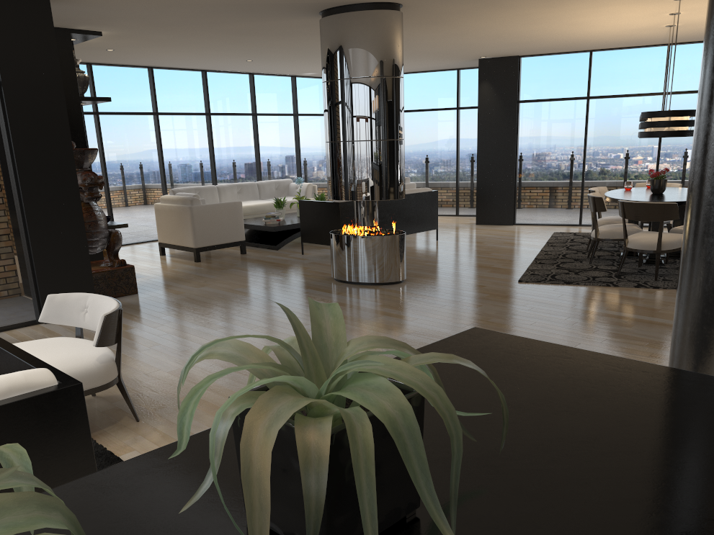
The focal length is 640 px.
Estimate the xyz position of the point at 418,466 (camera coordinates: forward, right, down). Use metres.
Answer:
(0.57, 0.06, 0.18)

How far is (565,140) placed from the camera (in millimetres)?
10665

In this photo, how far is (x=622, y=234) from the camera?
7214 millimetres

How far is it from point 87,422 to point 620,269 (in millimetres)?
5997

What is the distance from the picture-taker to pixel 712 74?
1894mm

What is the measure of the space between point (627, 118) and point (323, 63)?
582 cm

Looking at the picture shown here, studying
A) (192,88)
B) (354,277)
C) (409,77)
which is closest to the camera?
(354,277)

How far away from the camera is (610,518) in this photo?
2.18ft

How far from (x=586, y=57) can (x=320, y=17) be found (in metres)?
5.29

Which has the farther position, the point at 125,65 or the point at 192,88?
the point at 192,88

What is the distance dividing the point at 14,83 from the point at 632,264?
21.1 ft

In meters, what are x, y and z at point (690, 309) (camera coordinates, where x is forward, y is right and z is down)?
(2.00, 1.06, 0.13)

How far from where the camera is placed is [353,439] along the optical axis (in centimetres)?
54

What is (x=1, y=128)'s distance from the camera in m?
5.44

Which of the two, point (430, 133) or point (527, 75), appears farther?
point (430, 133)

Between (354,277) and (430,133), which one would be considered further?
(430,133)

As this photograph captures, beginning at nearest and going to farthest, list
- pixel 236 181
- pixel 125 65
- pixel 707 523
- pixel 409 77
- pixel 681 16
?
pixel 707 523, pixel 681 16, pixel 125 65, pixel 236 181, pixel 409 77

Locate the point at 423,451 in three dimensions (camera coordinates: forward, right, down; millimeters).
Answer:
(574, 61, 169)

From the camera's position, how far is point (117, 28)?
714cm

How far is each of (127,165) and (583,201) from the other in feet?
24.5

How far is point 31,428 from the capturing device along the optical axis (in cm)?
195

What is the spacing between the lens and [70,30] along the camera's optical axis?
706 cm

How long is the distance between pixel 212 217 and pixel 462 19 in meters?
3.97
